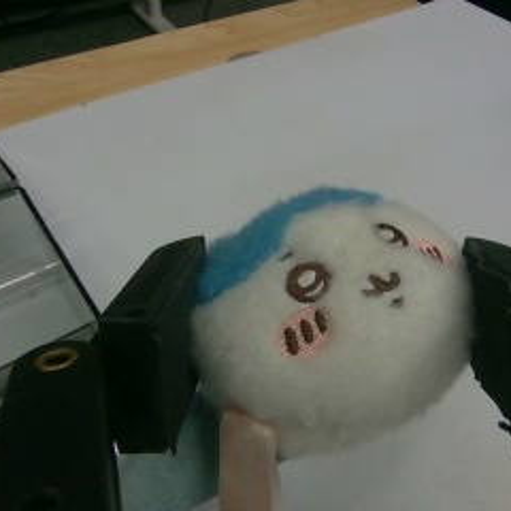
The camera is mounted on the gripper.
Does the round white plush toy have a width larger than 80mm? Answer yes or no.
no
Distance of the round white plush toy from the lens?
approx. 71mm
